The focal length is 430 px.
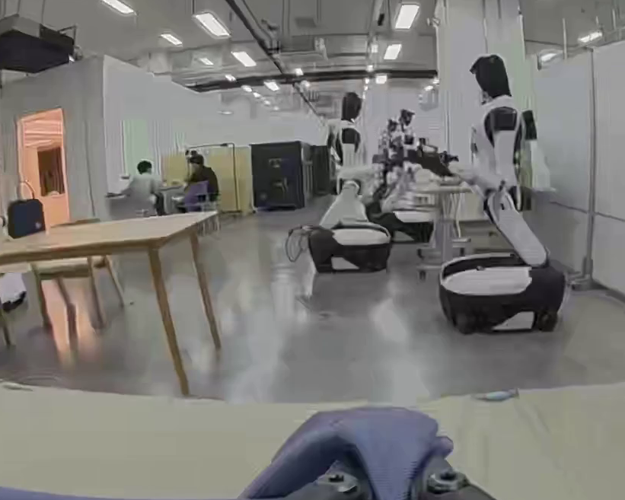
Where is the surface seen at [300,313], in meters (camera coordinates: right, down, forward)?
(-0.086, 0.418, 2.864)

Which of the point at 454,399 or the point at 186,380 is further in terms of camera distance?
the point at 186,380

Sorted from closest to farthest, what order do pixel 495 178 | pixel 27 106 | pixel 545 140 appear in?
pixel 495 178
pixel 545 140
pixel 27 106

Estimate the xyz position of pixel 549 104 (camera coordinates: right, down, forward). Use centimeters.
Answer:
(190.9, -124.6, 308.5)

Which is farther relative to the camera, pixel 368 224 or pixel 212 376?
pixel 368 224

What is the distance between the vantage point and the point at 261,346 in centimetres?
238.5

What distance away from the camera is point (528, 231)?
215.2cm

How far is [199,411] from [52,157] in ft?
24.10

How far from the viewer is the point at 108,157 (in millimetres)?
6425

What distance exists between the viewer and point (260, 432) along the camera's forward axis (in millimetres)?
806

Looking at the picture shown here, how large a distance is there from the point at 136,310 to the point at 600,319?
3280 millimetres

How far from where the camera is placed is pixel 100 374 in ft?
7.05

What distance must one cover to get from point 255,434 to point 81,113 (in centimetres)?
705.0

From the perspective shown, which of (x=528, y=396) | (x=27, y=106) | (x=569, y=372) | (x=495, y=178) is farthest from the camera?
(x=27, y=106)

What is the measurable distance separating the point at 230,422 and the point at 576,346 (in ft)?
6.05

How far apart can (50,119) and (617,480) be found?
26.832 ft

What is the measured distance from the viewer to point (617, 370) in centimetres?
158.6

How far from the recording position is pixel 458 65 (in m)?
5.08

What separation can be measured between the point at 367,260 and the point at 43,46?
595.3 centimetres

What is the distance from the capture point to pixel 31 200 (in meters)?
2.25

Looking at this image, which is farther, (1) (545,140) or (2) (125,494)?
(1) (545,140)

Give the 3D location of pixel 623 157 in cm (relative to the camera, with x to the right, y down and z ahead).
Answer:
(197.5, -63.5, 225.3)

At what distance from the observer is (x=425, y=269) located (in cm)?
350.0
